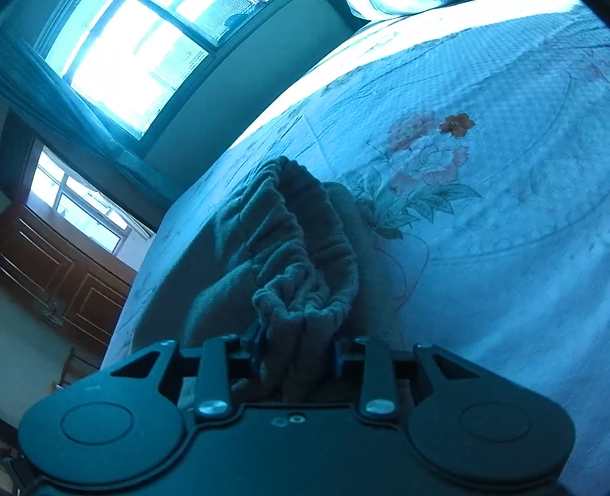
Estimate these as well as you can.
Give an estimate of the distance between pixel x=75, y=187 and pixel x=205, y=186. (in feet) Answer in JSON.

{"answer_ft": 12.4}

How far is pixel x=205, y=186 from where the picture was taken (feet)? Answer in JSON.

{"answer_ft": 3.3}

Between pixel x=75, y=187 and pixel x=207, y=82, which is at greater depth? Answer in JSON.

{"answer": "pixel x=75, y=187"}

